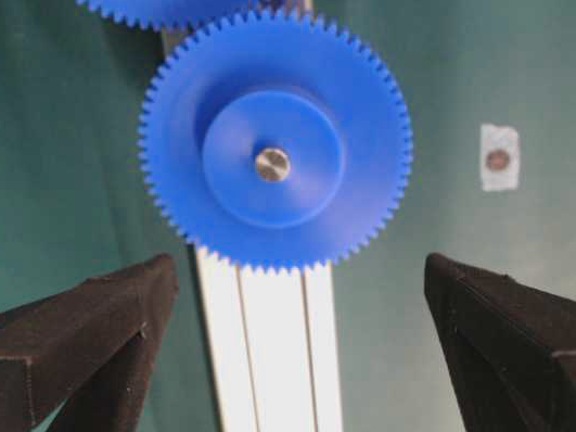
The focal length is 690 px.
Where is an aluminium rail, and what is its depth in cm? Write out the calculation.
Pixel: (272, 361)
Opposite edges: (211, 362), (336, 354)
Span in the image = √((336 - 211)² + (362 - 354)²) = 125 px
Physical span ≈ 6.6 cm
Distance from the camera = focal length × physical span / span in the image = 690 × 6.6 / 125 = 36.4 cm
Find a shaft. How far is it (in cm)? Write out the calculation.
Pixel: (272, 162)
Opposite edges: (255, 164), (289, 164)
Span in the image = 289 - 255 = 34 px
Physical span ≈ 1.2 cm
Distance from the camera = focal length × physical span / span in the image = 690 × 1.2 / 34 = 24.4 cm
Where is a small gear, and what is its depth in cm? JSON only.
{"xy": [276, 141], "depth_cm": 24.9}
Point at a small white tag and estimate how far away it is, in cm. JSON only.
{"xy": [498, 156], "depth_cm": 33.2}
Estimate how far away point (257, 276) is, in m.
0.334
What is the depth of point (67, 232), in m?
0.350
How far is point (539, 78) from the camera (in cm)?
31.6
